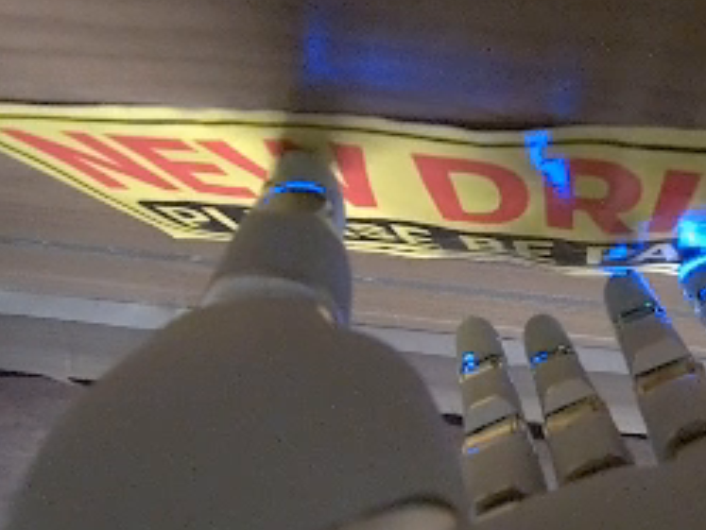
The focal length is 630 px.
(1) Taking 60 cm as the threshold, is the spot at 157,245 beyond it from the camera?
Solution: No
(2) Please estimate how far the spot at 358,77 lies from the spot at 429,202. Report lengths in cm. A rough figure will do. Use a full sentence.
Solution: The 3D distance between the spot at 358,77 and the spot at 429,202 comes to 5 cm.
(3) Range to the spot at 182,262 (cm)? A rough figure will do. Use a full sentence.
Solution: Relative to the camera, the spot at 182,262 sits at a depth of 30 cm.
(4) Find the distance between the spot at 684,38 and the camera. Report lengths in cm. A rough figure will do. Use a full sentence.
Solution: From where the picture was taken, the spot at 684,38 is about 8 cm away.
(5) From the camera, how far is the spot at 401,123 (cm)? A rough figure will do. Use a full sentence.
Solution: In camera coordinates, the spot at 401,123 has a depth of 13 cm.
